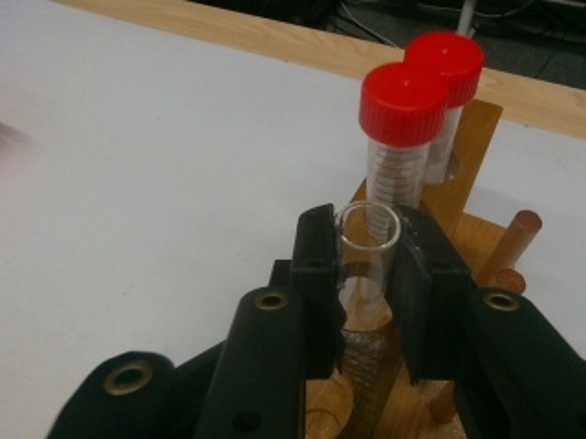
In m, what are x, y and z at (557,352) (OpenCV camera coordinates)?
(0.038, 0.019, 0.055)

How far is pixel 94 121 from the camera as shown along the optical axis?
1.020 feet

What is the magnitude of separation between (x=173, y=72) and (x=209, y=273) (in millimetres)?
209

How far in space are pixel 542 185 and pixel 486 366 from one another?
0.733ft

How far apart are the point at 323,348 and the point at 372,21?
180.6 centimetres

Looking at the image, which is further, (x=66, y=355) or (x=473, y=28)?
(x=473, y=28)

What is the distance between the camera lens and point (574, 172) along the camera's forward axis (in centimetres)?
24.2

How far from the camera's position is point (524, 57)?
140.4cm

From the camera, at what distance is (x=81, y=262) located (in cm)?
23.1

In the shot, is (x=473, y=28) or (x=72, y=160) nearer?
(x=72, y=160)

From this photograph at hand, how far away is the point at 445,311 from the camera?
0.236 feet

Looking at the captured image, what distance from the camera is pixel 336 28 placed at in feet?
5.32

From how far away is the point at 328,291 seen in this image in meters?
0.07

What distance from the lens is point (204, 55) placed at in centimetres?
35.8

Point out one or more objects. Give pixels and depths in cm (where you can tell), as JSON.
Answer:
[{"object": "wooden rack", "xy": [469, 149], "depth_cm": 14.2}, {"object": "open clear tube", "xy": [367, 275]}]

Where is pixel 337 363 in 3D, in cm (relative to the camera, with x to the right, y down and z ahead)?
(0.9, 2.9, 7.9)

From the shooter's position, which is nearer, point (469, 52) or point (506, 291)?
point (506, 291)

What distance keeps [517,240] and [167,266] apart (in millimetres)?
174
